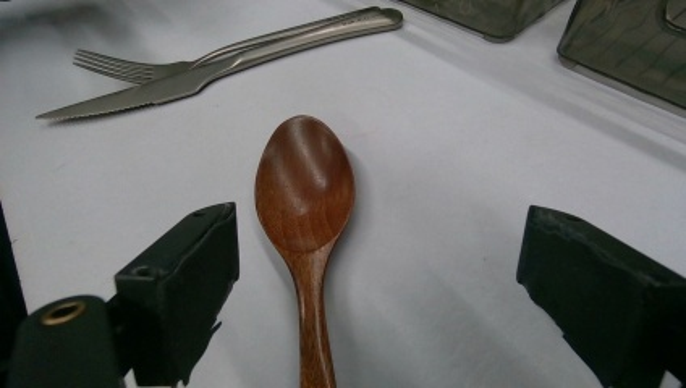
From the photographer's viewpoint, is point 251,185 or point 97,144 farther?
point 97,144

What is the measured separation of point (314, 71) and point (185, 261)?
17.3 cm

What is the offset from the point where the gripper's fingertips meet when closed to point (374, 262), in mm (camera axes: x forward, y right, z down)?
(21, 3, 20)

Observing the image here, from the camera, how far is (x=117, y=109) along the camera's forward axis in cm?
20.7

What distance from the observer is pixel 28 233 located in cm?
16.5

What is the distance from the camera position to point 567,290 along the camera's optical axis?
78 millimetres

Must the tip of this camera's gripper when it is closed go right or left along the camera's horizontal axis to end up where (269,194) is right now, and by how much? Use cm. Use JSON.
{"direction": "left", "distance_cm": 3.8}

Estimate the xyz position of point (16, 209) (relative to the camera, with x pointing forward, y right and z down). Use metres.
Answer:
(0.175, -0.163, 0.008)

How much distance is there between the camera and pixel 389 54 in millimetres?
211

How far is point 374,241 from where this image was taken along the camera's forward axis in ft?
0.456

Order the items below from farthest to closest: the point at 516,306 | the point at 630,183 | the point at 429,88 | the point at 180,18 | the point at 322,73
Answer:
the point at 180,18
the point at 322,73
the point at 429,88
the point at 630,183
the point at 516,306

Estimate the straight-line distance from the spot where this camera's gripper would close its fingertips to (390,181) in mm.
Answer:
46

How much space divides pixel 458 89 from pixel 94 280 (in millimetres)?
192

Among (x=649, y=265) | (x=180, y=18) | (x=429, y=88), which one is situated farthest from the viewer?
(x=180, y=18)

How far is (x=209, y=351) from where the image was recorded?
12.1 centimetres

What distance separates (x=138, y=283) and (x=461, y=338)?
0.322 ft

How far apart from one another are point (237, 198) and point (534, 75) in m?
0.164

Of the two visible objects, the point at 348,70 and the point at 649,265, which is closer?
the point at 649,265

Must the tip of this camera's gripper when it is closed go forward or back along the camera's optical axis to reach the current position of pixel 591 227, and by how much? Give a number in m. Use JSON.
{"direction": "back", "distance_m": 0.035}

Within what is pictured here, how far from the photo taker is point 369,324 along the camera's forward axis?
0.121 meters

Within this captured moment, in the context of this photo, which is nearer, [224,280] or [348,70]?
[224,280]

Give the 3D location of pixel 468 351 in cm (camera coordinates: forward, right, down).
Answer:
(11.1, 4.0, 5.0)

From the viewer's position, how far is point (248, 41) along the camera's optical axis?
0.753 feet

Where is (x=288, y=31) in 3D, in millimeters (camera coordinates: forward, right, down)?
(231, -35, -107)

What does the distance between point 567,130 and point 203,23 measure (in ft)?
0.838

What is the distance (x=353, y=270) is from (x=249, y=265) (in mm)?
41

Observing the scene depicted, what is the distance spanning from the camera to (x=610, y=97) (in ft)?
0.548
